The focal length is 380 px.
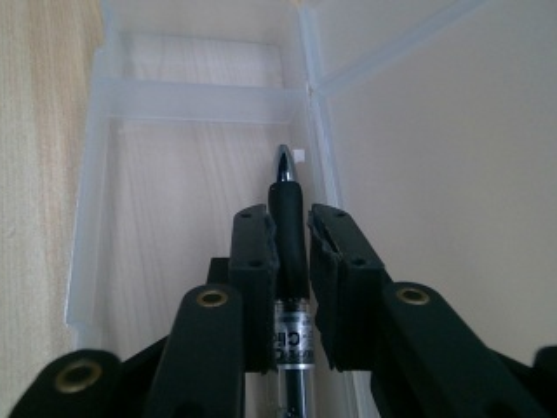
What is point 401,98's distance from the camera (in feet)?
0.546

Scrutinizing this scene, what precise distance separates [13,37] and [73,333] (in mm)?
111

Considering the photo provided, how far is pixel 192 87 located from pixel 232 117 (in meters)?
0.019

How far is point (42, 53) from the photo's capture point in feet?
0.443

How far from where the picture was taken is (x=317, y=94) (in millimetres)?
157

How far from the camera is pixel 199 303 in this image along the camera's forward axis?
0.217ft

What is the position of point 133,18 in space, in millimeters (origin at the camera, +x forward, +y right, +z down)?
(149, -59, -77)

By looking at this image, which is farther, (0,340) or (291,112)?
(291,112)

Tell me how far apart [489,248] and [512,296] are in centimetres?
1.9

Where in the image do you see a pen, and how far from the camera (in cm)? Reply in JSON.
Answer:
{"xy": [288, 229], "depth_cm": 9.6}

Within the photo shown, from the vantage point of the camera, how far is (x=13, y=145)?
120 millimetres

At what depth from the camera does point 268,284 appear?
7.3 centimetres

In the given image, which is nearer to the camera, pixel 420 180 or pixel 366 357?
pixel 366 357

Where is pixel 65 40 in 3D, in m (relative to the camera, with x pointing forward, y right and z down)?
(0.139, -0.081, -0.064)

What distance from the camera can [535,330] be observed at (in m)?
0.139

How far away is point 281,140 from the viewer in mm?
144

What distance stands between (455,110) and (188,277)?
5.32 inches

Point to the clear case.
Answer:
[197,94]

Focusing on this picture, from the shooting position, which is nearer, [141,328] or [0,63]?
[141,328]
